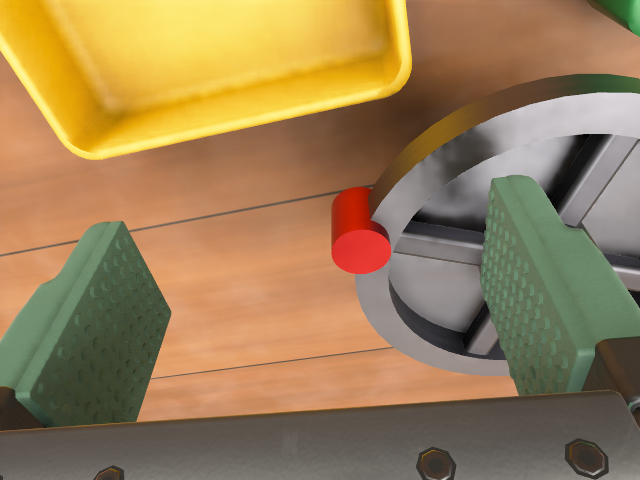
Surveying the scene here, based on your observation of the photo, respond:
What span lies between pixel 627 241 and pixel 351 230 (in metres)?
0.098

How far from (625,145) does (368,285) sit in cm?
8.3

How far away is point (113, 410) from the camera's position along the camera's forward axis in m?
0.110

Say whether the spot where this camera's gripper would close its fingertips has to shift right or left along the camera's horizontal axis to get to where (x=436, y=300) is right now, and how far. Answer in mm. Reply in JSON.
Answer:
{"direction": "right", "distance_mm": 47}

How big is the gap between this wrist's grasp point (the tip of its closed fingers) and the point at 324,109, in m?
0.050

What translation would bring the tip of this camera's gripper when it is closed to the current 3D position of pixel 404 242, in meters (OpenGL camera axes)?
(0.029, 0.003, -0.016)

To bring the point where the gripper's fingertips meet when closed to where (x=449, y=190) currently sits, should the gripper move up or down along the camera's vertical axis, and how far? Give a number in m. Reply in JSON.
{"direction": "up", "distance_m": 0.019}

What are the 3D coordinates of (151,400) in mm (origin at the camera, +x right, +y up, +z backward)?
(-119, -114, -331)

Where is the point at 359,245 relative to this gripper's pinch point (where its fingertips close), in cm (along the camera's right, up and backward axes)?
(1.4, 0.2, -0.8)

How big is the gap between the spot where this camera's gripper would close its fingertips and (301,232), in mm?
98

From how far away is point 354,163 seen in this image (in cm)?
20.3

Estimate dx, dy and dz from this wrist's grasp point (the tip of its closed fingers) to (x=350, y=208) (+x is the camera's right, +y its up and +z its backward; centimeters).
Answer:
(1.2, 1.3, -1.3)

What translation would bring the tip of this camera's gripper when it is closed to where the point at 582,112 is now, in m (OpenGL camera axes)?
(0.068, 0.036, 0.015)

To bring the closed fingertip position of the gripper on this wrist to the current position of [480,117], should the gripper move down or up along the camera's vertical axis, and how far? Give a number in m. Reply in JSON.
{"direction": "up", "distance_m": 0.035}

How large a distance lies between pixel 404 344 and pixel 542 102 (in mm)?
100

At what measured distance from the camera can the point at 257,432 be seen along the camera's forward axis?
6.5 cm

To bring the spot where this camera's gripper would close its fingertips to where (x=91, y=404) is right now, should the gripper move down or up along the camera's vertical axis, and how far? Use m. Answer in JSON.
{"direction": "down", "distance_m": 0.032}

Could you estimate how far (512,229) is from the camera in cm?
10.2

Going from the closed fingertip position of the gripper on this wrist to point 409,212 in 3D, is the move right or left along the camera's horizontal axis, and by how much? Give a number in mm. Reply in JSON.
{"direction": "right", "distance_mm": 29}

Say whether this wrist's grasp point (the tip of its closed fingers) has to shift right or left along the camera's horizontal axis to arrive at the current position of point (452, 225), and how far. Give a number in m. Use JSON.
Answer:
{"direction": "right", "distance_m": 0.047}
